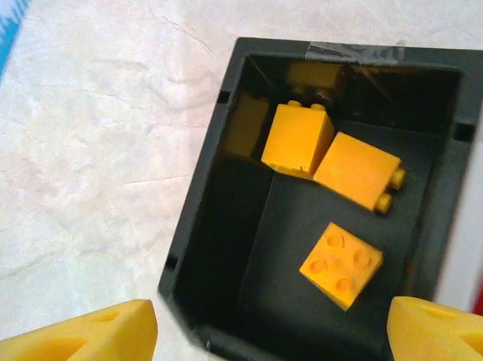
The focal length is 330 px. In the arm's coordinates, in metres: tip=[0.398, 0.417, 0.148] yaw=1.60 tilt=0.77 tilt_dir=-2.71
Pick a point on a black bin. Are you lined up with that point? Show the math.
Black bin: pixel (202, 241)
Going straight down, the gripper lands at: (330, 295)
Gap right in the picture: about -0.063 m
Gap up in the picture: about 0.028 m
Picture right, in the arm's axes = (cos(yaw), sin(yaw)) = (cos(1.60), sin(1.60)) = (-0.029, 1.000)
Picture up, in the arm's axes = (-sin(yaw), cos(yaw)) = (-1.000, -0.029)
Move = gap right * picture right + gap up * picture up = -0.063 * (-0.029, 1.000) + 0.028 * (-1.000, -0.029) = (-0.026, -0.064) m
Goal = tip + move = (0.398, 0.417) + (-0.026, -0.064) = (0.372, 0.353) m
Distance to move = sqrt((-0.026)^2 + (-0.064)^2) = 0.069 m
Lined up (within 0.02 m)? 0.069 >= 0.02, so no
